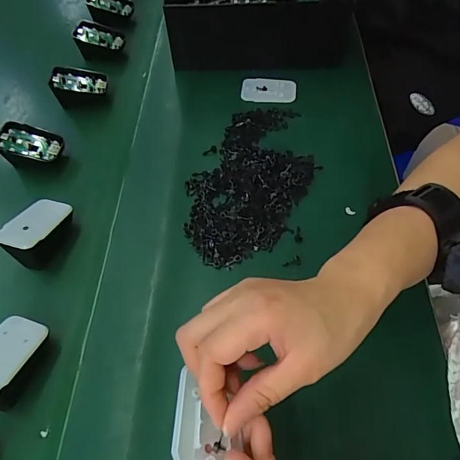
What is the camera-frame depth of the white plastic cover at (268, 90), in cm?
51.3
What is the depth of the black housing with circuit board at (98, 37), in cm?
56.5
